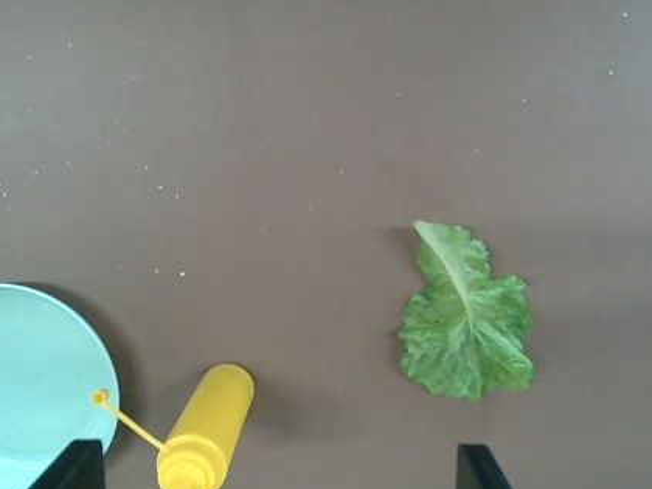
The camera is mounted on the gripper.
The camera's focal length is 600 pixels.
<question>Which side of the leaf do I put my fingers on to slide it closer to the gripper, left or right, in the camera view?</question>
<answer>right</answer>
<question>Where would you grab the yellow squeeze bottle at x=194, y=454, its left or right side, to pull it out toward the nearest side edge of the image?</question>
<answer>left</answer>
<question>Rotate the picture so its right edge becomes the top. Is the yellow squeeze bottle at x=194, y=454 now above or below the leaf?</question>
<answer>below</answer>
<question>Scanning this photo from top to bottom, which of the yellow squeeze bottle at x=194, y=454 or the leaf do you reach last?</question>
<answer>the yellow squeeze bottle</answer>
